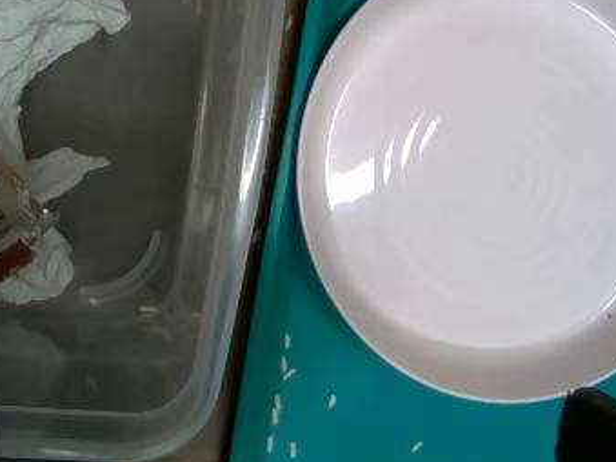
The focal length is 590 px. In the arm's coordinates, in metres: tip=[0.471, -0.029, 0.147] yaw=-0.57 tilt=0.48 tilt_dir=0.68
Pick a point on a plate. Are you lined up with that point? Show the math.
Plate: at (509, 139)
Where the gripper would land: (242, 340)
Error right in the picture ≈ 0.127 m
Error up in the picture ≈ 0.063 m
Picture right, in the arm's axes = (cos(yaw), sin(yaw)) = (cos(-0.57), sin(-0.57)) = (0.842, -0.540)
Picture up, in the arm's axes = (-sin(yaw), cos(yaw)) = (0.540, 0.842)
Move = error right * picture right + error up * picture up = 0.127 * (0.842, -0.540) + 0.063 * (0.540, 0.842) = (0.141, -0.016) m
Goal = tip + move = (0.471, -0.029) + (0.141, -0.016) = (0.612, -0.045) m
Distance to move = sqrt(0.141^2 + (-0.016)^2) = 0.142 m
Lined up (within 0.02 m)? 0.142 >= 0.02, so no
